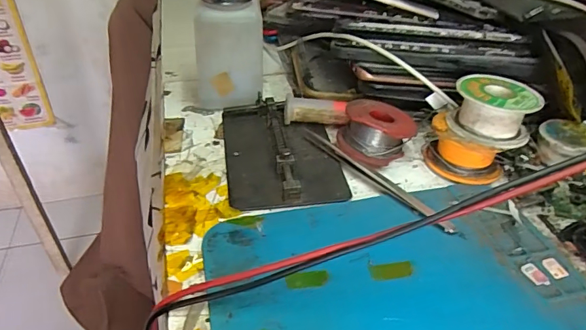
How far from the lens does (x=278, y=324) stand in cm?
21.5

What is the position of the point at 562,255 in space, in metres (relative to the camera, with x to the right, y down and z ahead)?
(0.154, 0.051, 0.258)

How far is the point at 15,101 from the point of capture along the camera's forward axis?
54.67 inches

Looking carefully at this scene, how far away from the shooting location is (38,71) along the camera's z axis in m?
1.353

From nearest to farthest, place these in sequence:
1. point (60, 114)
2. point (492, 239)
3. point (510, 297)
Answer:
point (510, 297) < point (492, 239) < point (60, 114)

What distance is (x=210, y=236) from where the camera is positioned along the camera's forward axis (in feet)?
0.850

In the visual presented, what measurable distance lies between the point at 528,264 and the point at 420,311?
7.5 centimetres

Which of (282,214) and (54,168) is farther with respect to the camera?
(54,168)

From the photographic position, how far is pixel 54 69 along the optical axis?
1.352 m

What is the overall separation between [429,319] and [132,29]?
1051 mm

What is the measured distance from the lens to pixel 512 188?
20.5cm

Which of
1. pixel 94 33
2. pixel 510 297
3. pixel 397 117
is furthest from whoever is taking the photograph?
pixel 94 33

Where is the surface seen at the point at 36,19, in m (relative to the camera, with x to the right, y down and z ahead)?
(-0.756, -0.427, 1.279)

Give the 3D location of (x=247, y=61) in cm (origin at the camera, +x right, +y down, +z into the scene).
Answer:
(-3.6, -8.0, 34.3)

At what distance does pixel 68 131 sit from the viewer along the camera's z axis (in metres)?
1.483

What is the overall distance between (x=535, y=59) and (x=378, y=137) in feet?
0.464

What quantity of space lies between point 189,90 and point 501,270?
11.46 inches

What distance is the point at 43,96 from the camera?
139.7cm

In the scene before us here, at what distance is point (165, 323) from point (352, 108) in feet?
0.612

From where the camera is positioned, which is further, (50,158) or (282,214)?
(50,158)

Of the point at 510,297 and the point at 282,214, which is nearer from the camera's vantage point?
the point at 510,297

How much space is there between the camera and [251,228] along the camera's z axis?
0.264 m

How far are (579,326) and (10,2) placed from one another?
1494 mm
